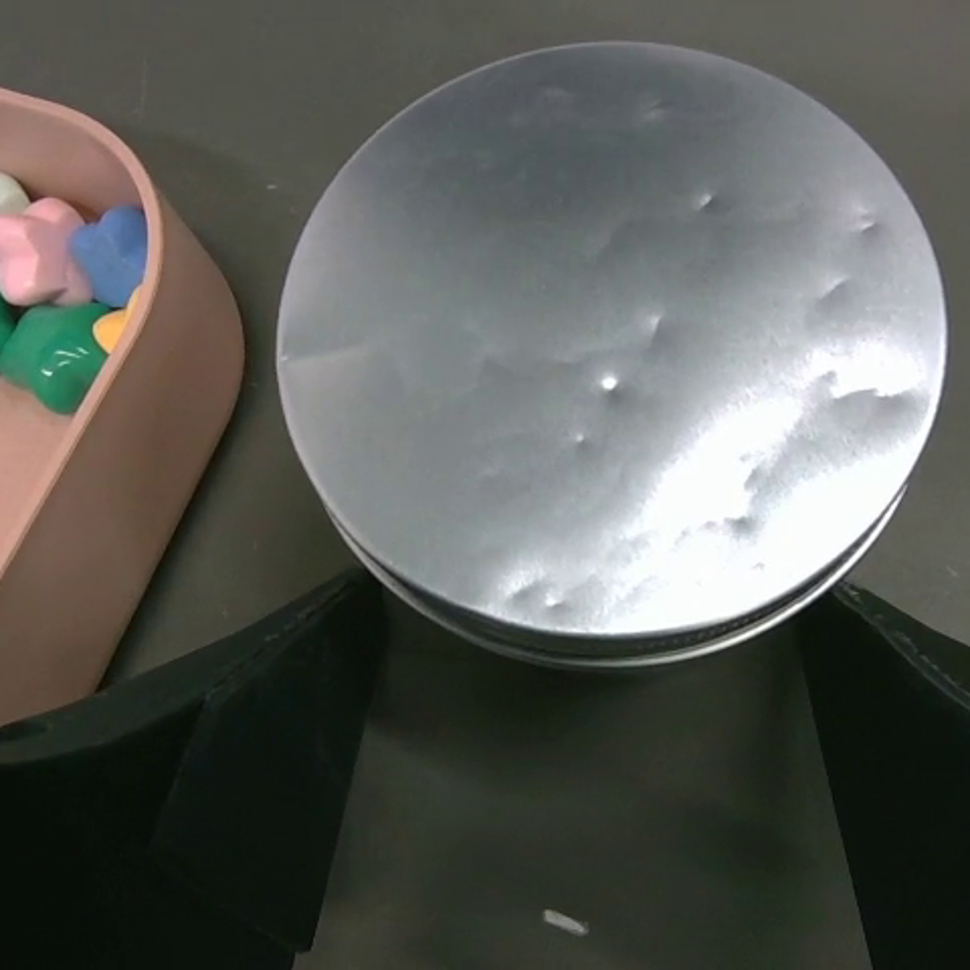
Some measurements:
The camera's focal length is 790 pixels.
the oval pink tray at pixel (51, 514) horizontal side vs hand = left
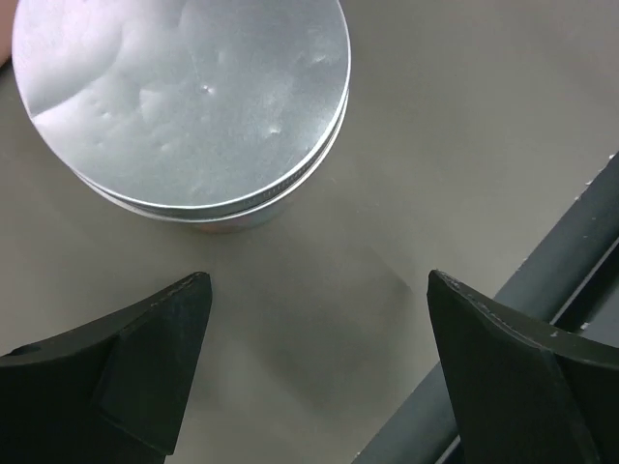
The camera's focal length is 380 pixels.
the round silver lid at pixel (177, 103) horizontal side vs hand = left
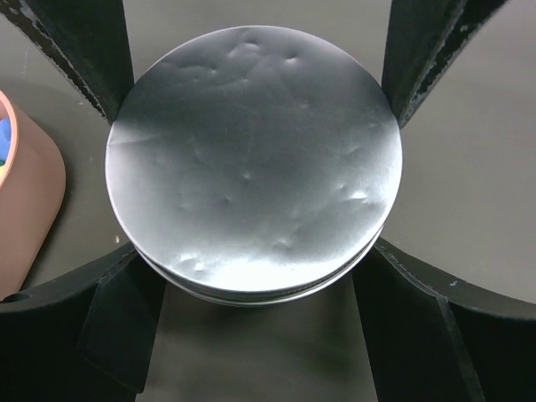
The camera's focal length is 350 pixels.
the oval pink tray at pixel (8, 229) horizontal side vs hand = left
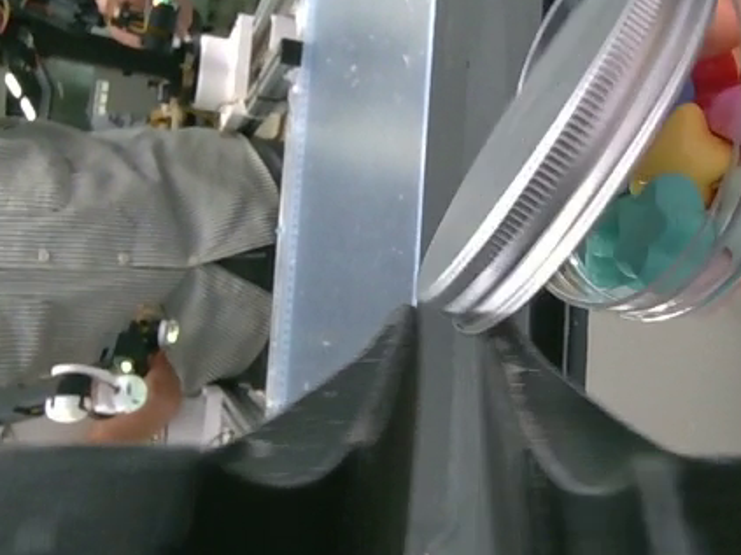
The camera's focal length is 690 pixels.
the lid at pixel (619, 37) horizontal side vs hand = right
